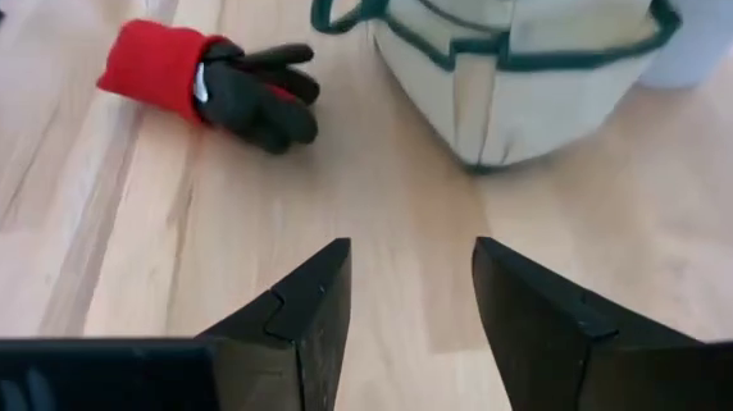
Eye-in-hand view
Where is the white pot at column 719, row 13 relative to the gardening bag at column 523, row 32 in the image, left or right? right
Is the white pot at column 719, row 13 supposed to come closer to the camera or go farther from the camera to get to the gardening bag at column 523, row 32? closer
If the goal is to close the gap to the gardening bag at column 523, row 32, should the gripper travel up or down in the image? up
